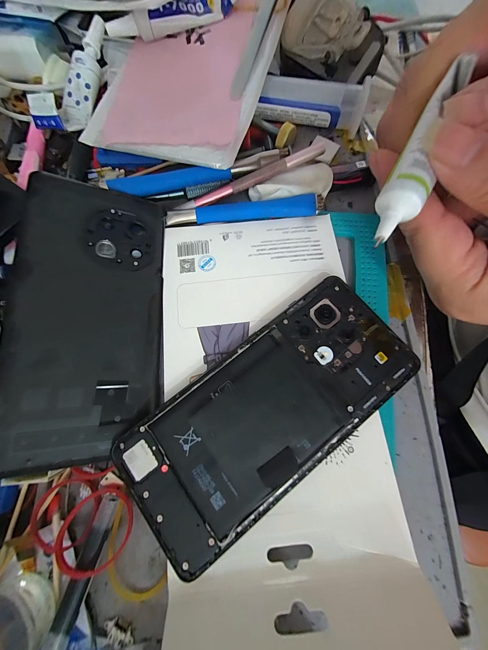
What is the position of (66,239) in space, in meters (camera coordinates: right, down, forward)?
(-0.101, -0.049, 0.132)

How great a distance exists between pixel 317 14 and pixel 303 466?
308 mm

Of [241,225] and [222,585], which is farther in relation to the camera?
[241,225]

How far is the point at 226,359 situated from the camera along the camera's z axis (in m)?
0.132

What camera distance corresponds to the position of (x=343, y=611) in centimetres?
10.0

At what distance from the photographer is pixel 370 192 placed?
6.90 inches

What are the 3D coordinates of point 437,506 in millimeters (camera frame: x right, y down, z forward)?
(103, 97, 123)

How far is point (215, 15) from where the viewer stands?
0.582ft

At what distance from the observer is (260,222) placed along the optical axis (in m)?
0.164

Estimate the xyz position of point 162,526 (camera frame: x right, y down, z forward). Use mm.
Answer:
(-39, 96, 110)

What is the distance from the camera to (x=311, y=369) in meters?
0.128

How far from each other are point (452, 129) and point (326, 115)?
0.406 ft

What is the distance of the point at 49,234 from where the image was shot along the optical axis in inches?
5.04

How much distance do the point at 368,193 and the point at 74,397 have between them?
0.775 feet

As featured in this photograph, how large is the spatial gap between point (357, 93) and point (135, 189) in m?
0.179

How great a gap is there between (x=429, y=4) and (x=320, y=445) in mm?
1013

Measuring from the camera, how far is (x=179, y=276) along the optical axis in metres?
0.153

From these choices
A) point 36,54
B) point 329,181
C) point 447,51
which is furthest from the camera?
point 36,54

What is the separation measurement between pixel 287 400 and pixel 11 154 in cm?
27.9

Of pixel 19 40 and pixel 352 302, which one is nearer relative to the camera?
pixel 352 302

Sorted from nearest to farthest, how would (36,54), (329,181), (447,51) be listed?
1. (447,51)
2. (329,181)
3. (36,54)

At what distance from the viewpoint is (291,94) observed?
183mm

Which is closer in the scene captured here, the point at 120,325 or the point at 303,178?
the point at 120,325
